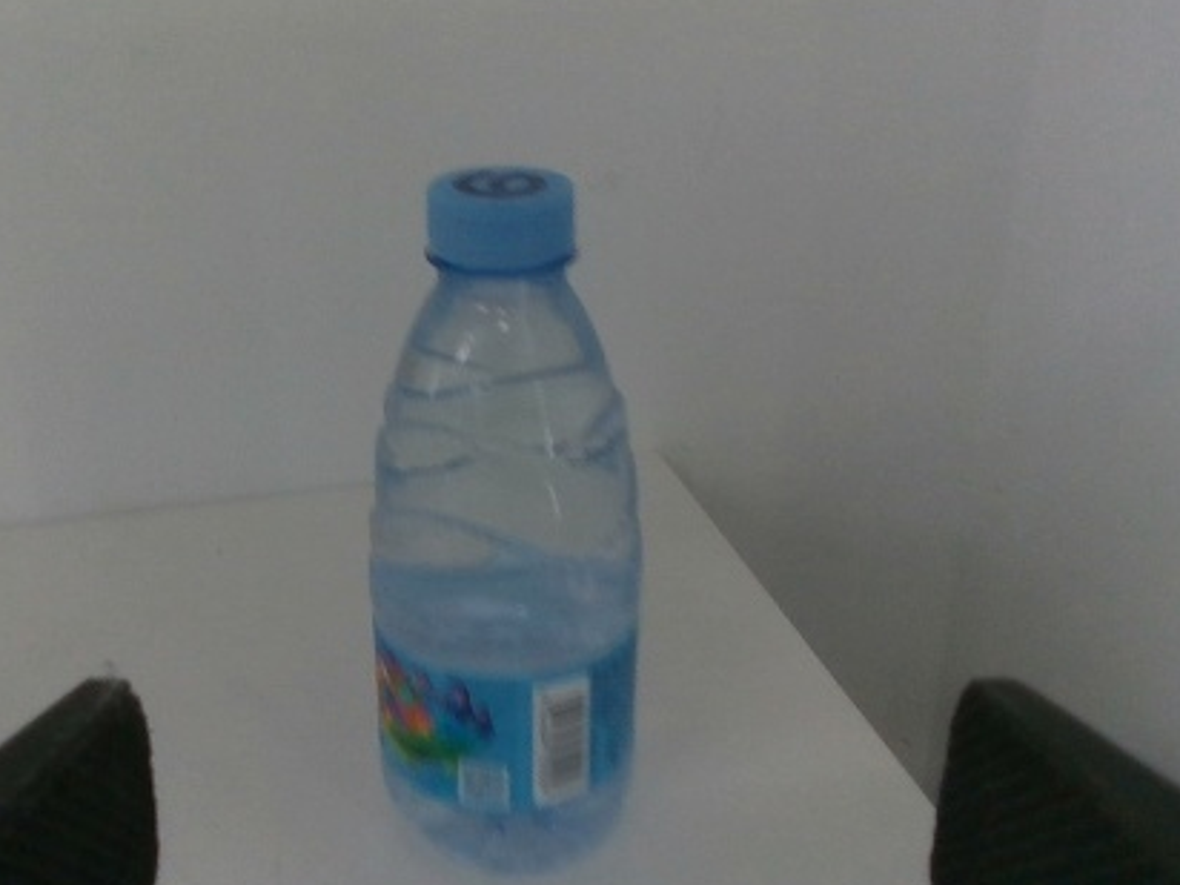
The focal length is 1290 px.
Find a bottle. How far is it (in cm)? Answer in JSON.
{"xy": [505, 565], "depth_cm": 27.2}
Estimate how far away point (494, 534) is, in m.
0.270
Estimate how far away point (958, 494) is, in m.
0.558
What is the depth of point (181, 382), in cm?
46.6
